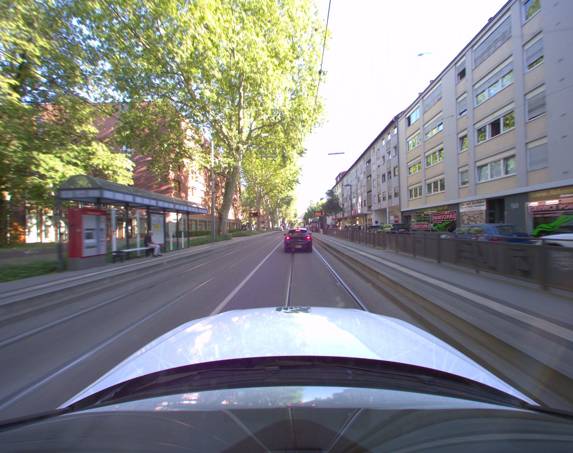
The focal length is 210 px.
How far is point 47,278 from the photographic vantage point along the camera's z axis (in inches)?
219

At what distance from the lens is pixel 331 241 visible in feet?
56.6

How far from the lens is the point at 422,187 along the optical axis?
22470mm

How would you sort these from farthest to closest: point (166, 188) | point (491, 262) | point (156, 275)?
point (166, 188)
point (156, 275)
point (491, 262)

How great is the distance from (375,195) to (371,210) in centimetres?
315

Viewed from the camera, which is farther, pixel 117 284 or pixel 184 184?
pixel 184 184

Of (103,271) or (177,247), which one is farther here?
(177,247)

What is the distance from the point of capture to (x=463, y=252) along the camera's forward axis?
5.86 metres

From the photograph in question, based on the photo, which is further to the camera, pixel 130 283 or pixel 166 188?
pixel 166 188

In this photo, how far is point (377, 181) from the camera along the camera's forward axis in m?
35.2

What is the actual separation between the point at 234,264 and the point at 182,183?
32521 mm

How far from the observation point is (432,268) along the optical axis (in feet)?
19.3

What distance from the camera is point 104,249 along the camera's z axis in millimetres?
7599

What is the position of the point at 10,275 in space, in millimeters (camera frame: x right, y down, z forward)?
(-7881, 1405, 6037)

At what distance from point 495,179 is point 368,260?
14.0 m

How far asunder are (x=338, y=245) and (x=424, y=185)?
15.4 m

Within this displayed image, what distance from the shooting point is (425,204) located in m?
22.1

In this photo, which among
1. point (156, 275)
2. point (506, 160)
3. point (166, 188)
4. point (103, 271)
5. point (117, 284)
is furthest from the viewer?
point (166, 188)

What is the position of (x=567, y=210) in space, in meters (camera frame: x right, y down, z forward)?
(13.84, -0.73, 10.73)

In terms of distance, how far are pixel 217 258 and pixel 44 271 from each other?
5.85 m

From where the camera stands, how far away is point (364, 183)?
42.5 meters

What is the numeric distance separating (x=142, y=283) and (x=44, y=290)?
1.95 metres

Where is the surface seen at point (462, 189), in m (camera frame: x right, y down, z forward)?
(13.89, -2.89, 17.34)
